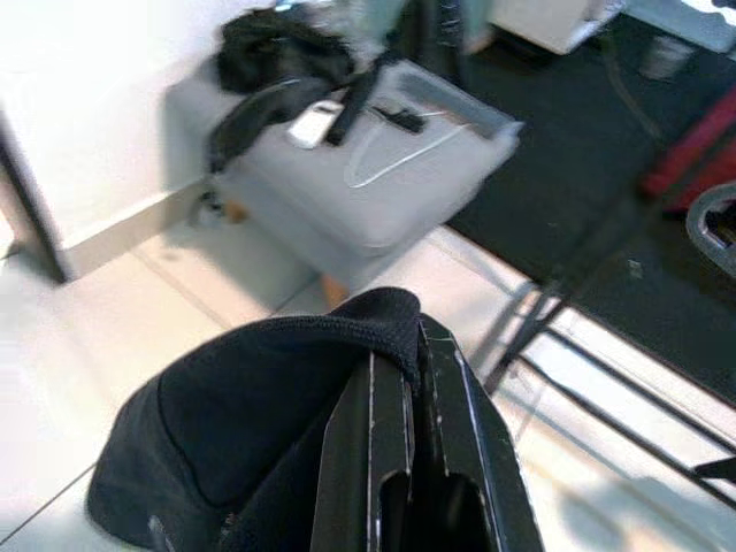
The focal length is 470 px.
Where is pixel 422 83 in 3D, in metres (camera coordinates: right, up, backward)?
(0.113, 0.425, -1.021)

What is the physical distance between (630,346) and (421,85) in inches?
31.38

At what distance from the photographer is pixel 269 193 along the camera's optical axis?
2.770 feet

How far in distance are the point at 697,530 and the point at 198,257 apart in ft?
3.719

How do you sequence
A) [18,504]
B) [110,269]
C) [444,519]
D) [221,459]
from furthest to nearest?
[110,269], [18,504], [221,459], [444,519]

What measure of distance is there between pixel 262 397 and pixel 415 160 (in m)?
0.796

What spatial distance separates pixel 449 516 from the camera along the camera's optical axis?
6.4cm

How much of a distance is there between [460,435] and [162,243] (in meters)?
1.059

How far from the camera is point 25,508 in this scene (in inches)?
27.18

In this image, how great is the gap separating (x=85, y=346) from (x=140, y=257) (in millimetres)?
222

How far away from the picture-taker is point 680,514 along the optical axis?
88.1cm

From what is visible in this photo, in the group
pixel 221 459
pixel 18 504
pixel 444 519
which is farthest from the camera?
pixel 18 504

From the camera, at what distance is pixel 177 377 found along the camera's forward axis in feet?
0.431

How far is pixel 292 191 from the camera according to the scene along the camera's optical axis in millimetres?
799

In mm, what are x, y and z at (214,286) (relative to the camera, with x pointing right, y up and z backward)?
(-330, -24, -975)

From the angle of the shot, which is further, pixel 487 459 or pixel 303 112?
pixel 303 112

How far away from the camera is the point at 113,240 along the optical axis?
977 mm

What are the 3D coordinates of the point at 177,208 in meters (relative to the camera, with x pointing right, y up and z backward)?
(-0.446, 0.155, -1.067)

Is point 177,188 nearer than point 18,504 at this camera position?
No

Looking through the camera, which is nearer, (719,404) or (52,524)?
(52,524)

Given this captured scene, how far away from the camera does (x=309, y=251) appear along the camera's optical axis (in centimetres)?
85.4

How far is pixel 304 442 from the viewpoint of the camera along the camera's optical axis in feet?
0.283
